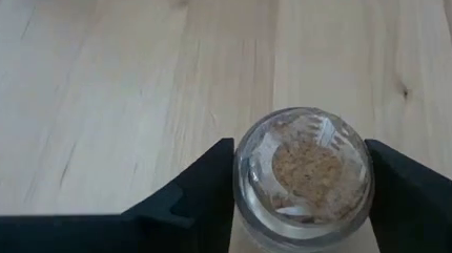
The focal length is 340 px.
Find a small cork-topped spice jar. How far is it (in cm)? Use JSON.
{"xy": [303, 162], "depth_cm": 8.1}
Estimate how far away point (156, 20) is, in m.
0.17
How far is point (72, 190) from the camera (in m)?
0.13
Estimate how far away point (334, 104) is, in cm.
15.9
